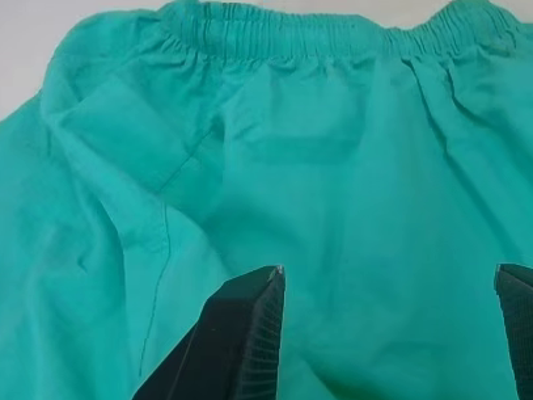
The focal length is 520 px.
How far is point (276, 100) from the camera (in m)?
0.22
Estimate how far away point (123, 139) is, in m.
0.21
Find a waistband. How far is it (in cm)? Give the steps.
Location: (225, 30)
Opposite edges: (168, 26), (516, 29)
Size in pixels = √((516 - 168)² + (29 - 26)²) = 348 px
Actual size ≈ 16.2 cm
Depth = focal length × actual size / size in pixels = 520 × 16.2 / 348 = 24.2 cm
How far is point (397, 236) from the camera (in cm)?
17.8
